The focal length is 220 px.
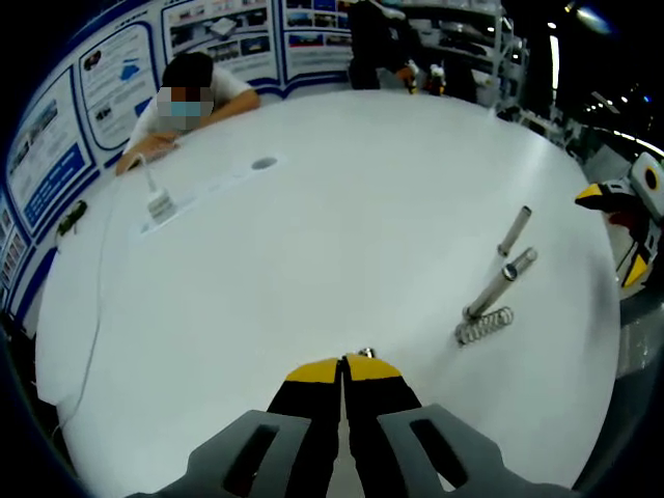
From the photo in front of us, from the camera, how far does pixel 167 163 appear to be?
399 mm

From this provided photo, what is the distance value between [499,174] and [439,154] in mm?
122

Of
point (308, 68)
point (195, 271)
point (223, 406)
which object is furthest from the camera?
point (308, 68)

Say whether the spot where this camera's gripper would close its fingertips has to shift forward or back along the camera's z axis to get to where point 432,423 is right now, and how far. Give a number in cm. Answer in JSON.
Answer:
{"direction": "back", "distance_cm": 6.4}

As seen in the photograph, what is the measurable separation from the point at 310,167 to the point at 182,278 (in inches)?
8.69

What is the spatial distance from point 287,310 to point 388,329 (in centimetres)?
7.4

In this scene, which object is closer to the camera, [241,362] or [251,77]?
[241,362]

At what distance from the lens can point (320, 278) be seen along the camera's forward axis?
0.571 ft

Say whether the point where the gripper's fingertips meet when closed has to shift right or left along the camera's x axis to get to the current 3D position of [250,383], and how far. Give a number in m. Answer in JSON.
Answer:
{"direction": "left", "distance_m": 0.060}

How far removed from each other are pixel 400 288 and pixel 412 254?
38 mm

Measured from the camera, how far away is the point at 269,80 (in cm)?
146.0

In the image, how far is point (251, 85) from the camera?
1.405 metres

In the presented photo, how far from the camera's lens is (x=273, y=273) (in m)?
0.178

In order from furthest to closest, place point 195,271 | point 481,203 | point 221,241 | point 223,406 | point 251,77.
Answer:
point 251,77, point 481,203, point 221,241, point 195,271, point 223,406

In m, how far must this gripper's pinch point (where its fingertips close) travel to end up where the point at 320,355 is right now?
0.025

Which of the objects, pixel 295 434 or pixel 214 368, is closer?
pixel 295 434

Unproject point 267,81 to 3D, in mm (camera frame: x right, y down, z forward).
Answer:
(-625, -1561, 1457)

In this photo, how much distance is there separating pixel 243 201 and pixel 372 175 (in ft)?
0.555

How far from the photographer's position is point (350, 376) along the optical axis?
0.297 ft

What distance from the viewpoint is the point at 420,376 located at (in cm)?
12.1

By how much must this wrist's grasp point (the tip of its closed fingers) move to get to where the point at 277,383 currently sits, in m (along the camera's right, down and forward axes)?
(-0.042, 0.025, 0.006)

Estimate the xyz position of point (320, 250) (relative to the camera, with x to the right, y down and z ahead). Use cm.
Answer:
(-1.4, -0.4, 19.3)

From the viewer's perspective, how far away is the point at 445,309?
15.1cm

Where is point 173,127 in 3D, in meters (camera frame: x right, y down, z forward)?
(-0.617, -0.484, 0.557)

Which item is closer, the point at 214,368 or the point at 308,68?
the point at 214,368

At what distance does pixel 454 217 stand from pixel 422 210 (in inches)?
1.53

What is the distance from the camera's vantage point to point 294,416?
6.3cm
